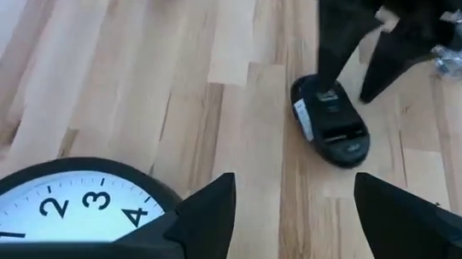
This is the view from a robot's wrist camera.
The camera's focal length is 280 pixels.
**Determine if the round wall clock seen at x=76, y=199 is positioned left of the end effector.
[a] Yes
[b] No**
a

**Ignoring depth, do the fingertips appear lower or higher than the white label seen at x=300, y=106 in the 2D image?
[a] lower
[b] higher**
a

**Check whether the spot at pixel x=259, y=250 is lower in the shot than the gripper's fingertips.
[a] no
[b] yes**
b

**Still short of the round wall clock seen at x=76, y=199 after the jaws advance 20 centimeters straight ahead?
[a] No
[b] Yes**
a

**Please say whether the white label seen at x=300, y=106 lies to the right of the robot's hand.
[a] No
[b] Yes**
b

